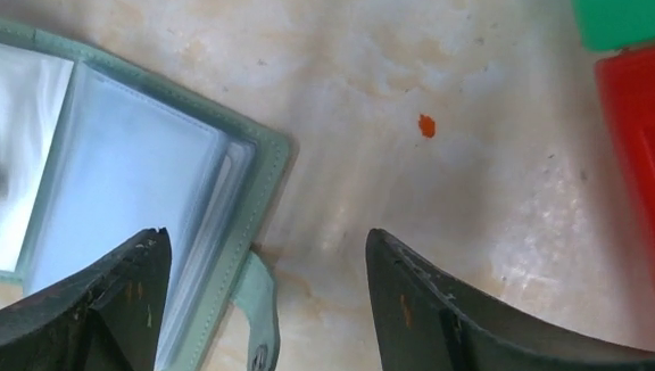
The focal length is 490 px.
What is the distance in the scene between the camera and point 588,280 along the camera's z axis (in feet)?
0.494

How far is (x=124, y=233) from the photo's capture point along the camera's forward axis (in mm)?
174

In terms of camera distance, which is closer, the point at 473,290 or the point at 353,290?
the point at 473,290

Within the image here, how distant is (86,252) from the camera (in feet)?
0.584

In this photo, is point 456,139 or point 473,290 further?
point 456,139

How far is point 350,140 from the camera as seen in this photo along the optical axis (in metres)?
0.157

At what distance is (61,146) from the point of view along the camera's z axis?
0.563ft

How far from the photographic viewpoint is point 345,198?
16.1 cm

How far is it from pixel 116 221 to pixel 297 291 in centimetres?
7.1

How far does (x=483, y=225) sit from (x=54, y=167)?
0.151 meters

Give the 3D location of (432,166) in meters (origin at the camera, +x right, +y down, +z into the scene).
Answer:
(0.032, -0.006, 0.154)

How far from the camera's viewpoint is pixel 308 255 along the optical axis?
16.7 centimetres

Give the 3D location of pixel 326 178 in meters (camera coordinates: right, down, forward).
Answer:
(-0.001, -0.002, 0.161)

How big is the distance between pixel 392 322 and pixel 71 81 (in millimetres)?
137

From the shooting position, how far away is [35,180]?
6.77 inches

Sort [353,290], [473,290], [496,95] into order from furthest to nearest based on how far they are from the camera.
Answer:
[353,290] > [496,95] > [473,290]

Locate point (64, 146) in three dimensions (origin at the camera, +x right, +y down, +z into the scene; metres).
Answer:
(-0.097, -0.014, 0.171)

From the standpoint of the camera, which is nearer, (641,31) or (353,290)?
(641,31)

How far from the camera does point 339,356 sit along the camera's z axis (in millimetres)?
172

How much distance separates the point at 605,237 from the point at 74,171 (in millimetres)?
174

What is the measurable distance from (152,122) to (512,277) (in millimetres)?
126

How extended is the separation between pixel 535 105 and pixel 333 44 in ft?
0.200

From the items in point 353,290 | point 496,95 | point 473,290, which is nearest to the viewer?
point 473,290
